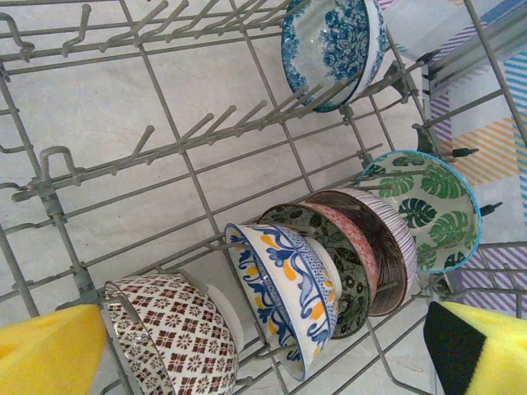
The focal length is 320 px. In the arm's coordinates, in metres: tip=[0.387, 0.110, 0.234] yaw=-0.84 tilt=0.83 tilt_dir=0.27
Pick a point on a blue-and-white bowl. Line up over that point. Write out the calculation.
Blue-and-white bowl: pixel (288, 285)
Spot straight below the gripper: (185, 304)
Gap right in the image ≈ 0.056 m
Gap up in the image ≈ 0.010 m
Image right, in the arm's axes = (cos(yaw), sin(yaw)) = (cos(-0.84), sin(-0.84)) = (0.667, -0.745)
Image up, in the arm's axes = (-sin(yaw), cos(yaw)) = (0.745, 0.667)
Move = gap right × image right + gap up × image up = 0.056 × (0.667, -0.745) + 0.010 × (0.745, 0.667) = (0.045, -0.035) m
Goal = tip + move = (0.387, 0.110) + (0.045, -0.035) = (0.432, 0.075) m
Distance to move = √(0.045² + (-0.035)²) = 0.057 m
Lined up before moving (within 0.02 m)? 0.057 ≥ 0.02, so no
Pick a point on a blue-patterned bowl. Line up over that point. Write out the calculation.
Blue-patterned bowl: pixel (333, 39)
Spot straight below the gripper: (185, 304)
Gap right in the image ≈ 0.140 m
Gap up in the image ≈ 0.248 m
Image right, in the arm's axes = (cos(yaw), sin(yaw)) = (cos(-0.84), sin(-0.84)) = (0.667, -0.745)
Image up, in the arm's axes = (-sin(yaw), cos(yaw)) = (0.745, 0.667)
Move = gap right × image right + gap up × image up = 0.140 × (0.667, -0.745) + 0.248 × (0.745, 0.667) = (0.278, 0.061) m
Goal = tip + move = (0.387, 0.110) + (0.278, 0.061) = (0.665, 0.171) m
Distance to move = √(0.278² + 0.061²) = 0.285 m
Lined up before moving (within 0.02 m)? 0.285 ≥ 0.02, so no
